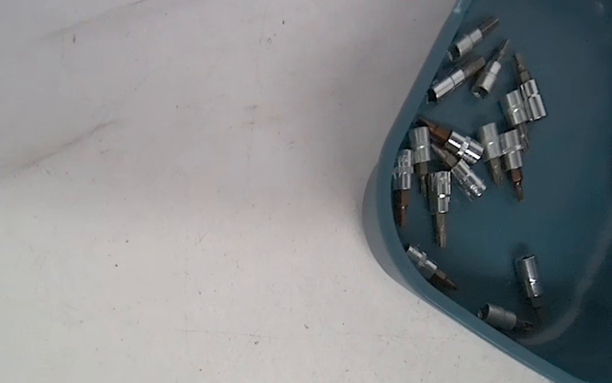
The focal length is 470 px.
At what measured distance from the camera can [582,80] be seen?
0.300 metres

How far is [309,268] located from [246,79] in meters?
0.099

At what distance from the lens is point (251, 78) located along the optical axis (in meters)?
0.258

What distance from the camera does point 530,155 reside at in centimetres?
28.5

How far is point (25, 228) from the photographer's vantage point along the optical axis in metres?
0.221

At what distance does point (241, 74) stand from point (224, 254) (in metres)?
0.089

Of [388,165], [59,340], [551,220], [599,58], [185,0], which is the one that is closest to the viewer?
[388,165]

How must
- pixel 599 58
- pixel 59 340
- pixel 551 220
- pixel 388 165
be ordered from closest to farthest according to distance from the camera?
pixel 388 165 → pixel 59 340 → pixel 551 220 → pixel 599 58

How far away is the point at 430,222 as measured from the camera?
10.41 inches

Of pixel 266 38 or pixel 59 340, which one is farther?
pixel 266 38

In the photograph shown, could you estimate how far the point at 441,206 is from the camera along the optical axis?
0.866ft

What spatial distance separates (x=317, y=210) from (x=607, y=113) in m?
0.184

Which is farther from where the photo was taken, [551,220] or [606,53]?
[606,53]

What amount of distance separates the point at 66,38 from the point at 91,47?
1.3 centimetres

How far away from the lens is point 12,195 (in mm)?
223

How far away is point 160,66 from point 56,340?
0.459 feet

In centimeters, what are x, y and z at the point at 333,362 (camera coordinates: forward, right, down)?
(24.4, 1.4, 8.7)

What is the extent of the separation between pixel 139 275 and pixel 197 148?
6.8 centimetres

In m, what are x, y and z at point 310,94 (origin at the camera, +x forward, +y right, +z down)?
(0.264, 0.002, -0.046)

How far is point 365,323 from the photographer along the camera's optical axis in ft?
0.822

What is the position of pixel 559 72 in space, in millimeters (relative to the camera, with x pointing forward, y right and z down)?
(297, 145, -61)

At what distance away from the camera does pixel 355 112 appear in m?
0.268

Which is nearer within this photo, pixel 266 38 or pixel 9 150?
pixel 9 150
